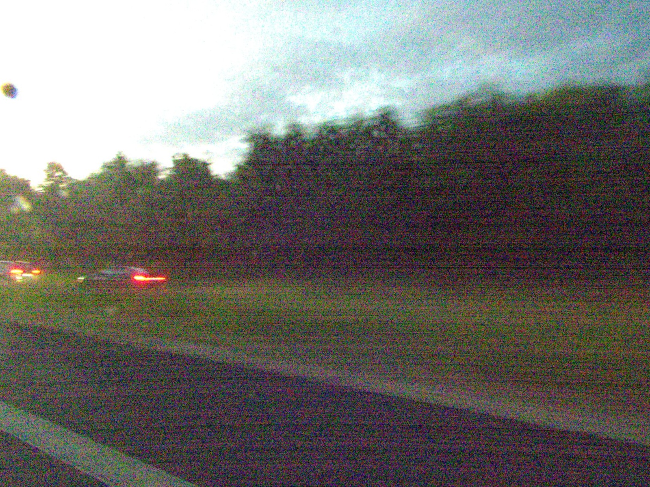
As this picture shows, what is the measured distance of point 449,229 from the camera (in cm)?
2441

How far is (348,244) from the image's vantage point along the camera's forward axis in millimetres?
25895

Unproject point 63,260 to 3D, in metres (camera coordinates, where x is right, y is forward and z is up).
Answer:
(-22.43, 33.44, -1.37)

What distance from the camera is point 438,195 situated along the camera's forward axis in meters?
23.3

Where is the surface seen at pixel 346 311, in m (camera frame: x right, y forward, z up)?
(0.38, 7.12, -1.18)

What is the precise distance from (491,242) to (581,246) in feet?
14.6

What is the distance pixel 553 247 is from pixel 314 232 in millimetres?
13743

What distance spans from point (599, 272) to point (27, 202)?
4981 cm

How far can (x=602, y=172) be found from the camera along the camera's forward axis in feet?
76.2

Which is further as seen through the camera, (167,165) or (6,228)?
(167,165)

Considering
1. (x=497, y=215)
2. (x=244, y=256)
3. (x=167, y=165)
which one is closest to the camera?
(x=497, y=215)

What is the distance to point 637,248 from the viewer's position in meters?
22.4

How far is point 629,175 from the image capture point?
22635mm

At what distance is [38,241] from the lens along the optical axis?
3587 cm

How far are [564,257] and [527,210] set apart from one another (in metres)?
3.14

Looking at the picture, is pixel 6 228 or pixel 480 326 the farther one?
pixel 6 228

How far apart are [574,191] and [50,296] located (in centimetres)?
2423

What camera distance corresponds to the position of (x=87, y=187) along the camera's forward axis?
34.0 m

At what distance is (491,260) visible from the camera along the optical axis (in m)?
23.5

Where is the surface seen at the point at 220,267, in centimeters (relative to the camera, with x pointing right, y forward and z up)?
(-743, 2813, -164)

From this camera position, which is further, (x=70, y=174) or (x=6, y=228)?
(x=70, y=174)

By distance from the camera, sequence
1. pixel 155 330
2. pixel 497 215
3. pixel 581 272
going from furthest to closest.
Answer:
pixel 497 215 > pixel 581 272 > pixel 155 330

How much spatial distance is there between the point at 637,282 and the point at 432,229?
10.4 metres
